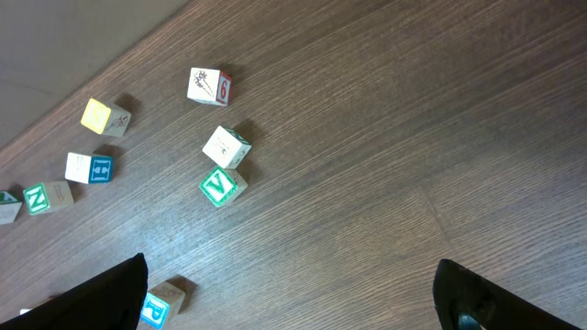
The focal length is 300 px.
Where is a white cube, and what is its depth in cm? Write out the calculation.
Location: (211, 82)
Endpoints: (189, 84), (230, 89)
Size in the image = √((230 − 189)² + (89 − 84)²) = 41 px
Physical size ≈ 3.9 cm
Distance = focal length × physical size ÷ size in the image = 300 × 3.9 ÷ 41 = 28.5 cm
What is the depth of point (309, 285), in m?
0.294
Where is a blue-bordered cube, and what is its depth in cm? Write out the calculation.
Location: (88, 169)
Endpoints: (88, 183), (90, 156)
Size in the image = √((90 − 88)² + (183 − 156)²) = 27 px
Physical size ≈ 2.8 cm
Distance = focal length × physical size ÷ size in the image = 300 × 2.8 ÷ 27 = 31.1 cm
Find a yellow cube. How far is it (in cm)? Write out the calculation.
Location: (106, 118)
Endpoints: (100, 134), (110, 103)
Size in the image = √((110 − 100)² + (134 − 103)²) = 33 px
Physical size ≈ 3.3 cm
Distance = focal length × physical size ÷ size in the image = 300 × 3.3 ÷ 33 = 30.0 cm
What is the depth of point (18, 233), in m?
0.367
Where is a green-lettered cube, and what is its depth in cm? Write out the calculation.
Location: (223, 184)
Endpoints: (209, 199), (236, 172)
Size in the image = √((236 − 209)² + (199 − 172)²) = 38 px
Physical size ≈ 3.5 cm
Distance = focal length × physical size ÷ size in the image = 300 × 3.5 ÷ 38 = 27.6 cm
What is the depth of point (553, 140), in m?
0.251
